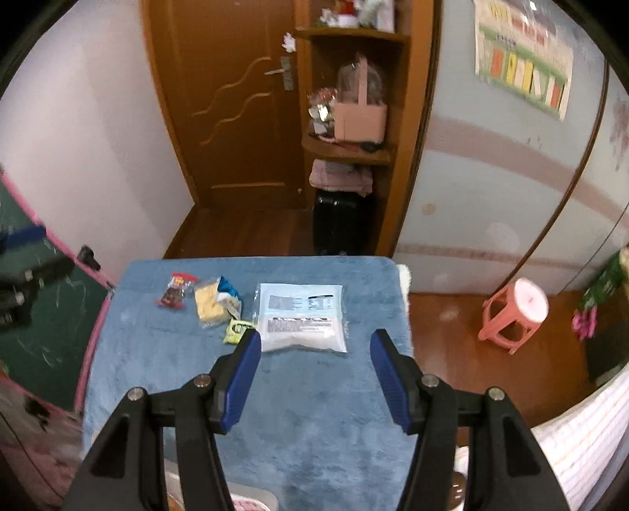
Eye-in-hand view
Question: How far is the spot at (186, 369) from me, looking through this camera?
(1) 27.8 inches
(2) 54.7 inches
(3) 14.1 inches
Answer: 3

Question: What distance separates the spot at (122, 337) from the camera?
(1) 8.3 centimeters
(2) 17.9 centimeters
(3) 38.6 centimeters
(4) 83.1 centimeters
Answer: 3

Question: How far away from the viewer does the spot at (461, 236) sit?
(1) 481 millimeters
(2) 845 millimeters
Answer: 2

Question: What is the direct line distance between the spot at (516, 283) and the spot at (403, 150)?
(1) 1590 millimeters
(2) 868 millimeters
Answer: 2

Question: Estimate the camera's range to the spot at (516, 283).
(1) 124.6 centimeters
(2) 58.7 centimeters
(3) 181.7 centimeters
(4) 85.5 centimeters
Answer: 4

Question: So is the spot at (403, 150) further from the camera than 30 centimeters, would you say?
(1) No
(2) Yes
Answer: 2

